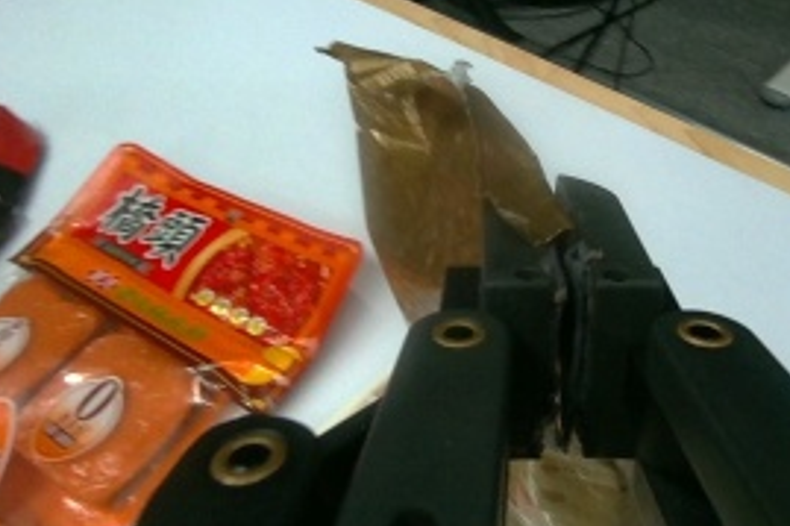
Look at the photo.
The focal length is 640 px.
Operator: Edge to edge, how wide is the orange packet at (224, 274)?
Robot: 81 mm
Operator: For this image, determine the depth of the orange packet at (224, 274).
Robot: 312 mm
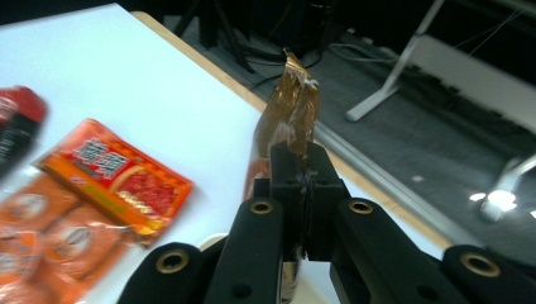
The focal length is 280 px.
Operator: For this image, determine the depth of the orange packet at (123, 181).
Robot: 332 mm
